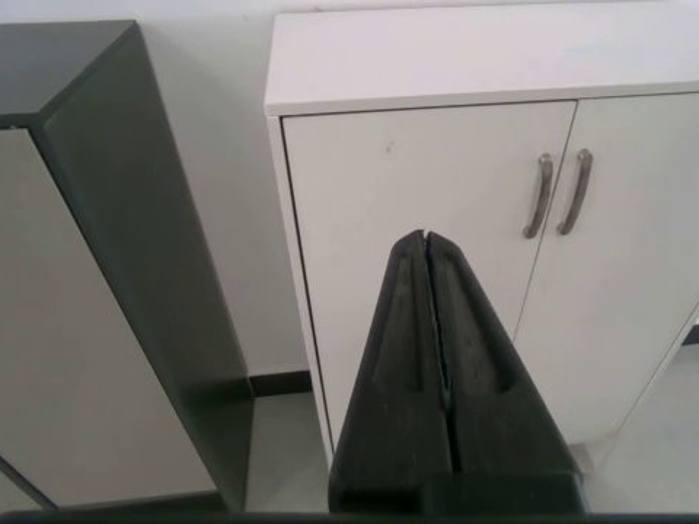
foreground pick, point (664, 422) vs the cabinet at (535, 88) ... the cabinet at (535, 88)
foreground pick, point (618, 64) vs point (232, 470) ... point (618, 64)
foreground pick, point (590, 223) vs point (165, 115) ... point (590, 223)
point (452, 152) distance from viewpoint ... 42.5 centimeters
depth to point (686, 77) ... 40.3 centimeters
